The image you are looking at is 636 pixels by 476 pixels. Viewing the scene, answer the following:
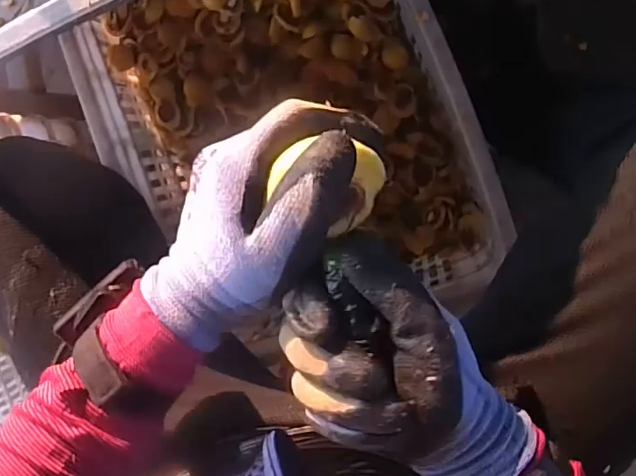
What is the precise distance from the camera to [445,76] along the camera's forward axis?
0.45 meters

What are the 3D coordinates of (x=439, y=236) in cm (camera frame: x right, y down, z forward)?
(14.5, -0.1, 63.6)

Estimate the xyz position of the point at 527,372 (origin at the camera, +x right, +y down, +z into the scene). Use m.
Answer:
(0.137, 0.085, 0.321)

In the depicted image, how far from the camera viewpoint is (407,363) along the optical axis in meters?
0.24

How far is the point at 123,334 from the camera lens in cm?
26.3

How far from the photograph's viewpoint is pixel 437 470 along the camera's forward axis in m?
0.27

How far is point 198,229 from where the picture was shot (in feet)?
0.86

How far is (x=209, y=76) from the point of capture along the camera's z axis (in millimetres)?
583

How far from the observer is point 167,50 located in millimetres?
559

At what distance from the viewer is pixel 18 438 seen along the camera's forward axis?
25.1 cm

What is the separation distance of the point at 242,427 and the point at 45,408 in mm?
156

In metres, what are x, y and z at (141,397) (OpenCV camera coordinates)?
(-0.092, 0.087, 0.270)

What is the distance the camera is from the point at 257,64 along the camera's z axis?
56.9cm
